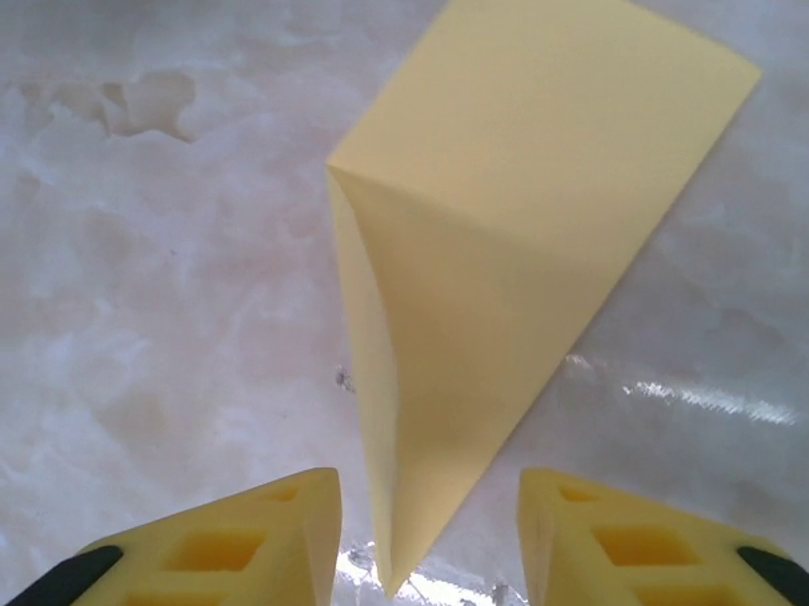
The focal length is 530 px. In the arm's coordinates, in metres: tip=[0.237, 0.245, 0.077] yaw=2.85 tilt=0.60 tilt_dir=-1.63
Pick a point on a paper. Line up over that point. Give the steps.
Paper: at (540, 129)
Spot straight below the gripper: (464, 438)
Offset right in the image ≈ 0.026 m
Offset up in the image ≈ 0.099 m
Image right, in the arm's axes = (cos(yaw), sin(yaw)) = (cos(2.85), sin(2.85)) = (-0.958, 0.287)
Image up, in the arm's axes = (-sin(yaw), cos(yaw)) = (-0.287, -0.958)
Move = offset right × image right + offset up × image up = 0.026 × (-0.958, 0.287) + 0.099 × (-0.287, -0.958) = (-0.053, -0.087) m
Target = tip + move = (0.237, 0.245) + (-0.053, -0.087) = (0.184, 0.158) m
Length of the move = √((-0.053)² + (-0.087)²) = 0.102 m
Already lined up (within 0.02 m)? 0.102 ≥ 0.02, so no
